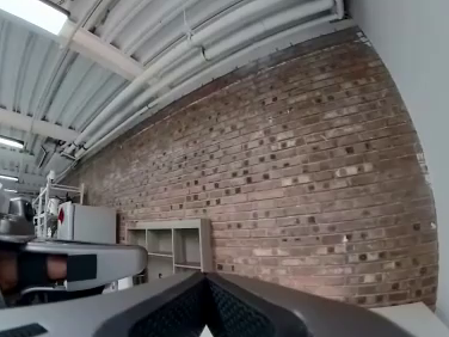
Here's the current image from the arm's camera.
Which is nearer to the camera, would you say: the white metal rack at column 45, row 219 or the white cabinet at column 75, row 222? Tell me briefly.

The white cabinet sits closer.

